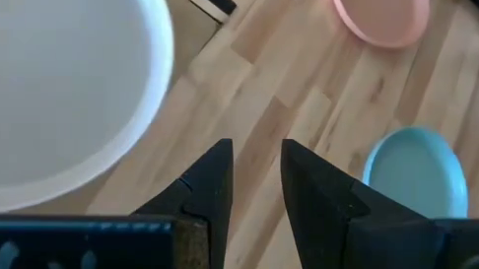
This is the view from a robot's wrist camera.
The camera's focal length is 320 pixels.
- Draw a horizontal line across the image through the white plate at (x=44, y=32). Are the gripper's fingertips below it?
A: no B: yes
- B
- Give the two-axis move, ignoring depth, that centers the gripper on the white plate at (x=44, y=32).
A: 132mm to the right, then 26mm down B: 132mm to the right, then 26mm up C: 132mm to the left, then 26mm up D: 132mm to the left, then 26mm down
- C
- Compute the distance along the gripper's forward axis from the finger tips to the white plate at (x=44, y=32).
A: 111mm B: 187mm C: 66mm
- A
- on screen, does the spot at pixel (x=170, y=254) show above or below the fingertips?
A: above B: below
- B
